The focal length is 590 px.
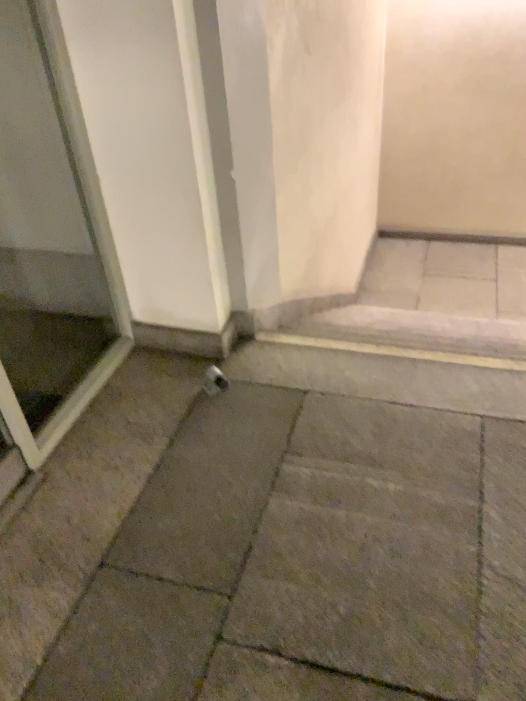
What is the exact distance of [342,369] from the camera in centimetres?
208

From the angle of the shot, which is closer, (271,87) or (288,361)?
(288,361)

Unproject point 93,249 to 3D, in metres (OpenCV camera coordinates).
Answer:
(-0.61, -0.34, 2.12)

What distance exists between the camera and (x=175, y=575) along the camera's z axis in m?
1.47

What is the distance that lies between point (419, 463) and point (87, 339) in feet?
4.57

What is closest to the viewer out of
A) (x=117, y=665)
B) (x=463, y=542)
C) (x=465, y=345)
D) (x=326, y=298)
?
(x=117, y=665)

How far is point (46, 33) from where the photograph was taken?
5.35 feet

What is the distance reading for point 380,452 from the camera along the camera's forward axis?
5.79 feet

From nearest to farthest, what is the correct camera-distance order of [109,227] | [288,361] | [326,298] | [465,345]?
[109,227] → [288,361] → [465,345] → [326,298]

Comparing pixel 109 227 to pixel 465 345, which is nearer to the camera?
pixel 109 227

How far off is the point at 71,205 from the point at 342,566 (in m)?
1.56

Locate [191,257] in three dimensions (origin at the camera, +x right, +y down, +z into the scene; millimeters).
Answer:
(-233, -285, 1956)

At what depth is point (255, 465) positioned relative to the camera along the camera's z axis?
69.4 inches

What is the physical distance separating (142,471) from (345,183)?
3058mm

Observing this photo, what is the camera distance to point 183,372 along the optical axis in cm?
216

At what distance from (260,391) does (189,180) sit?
741 mm

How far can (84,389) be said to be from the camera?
208 centimetres

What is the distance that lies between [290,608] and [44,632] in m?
0.58

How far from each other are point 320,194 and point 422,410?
1955mm

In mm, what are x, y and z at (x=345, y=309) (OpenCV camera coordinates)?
(506, -203, 3561)

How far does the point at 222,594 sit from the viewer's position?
142cm

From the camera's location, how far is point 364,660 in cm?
127

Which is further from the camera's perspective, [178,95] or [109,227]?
[109,227]
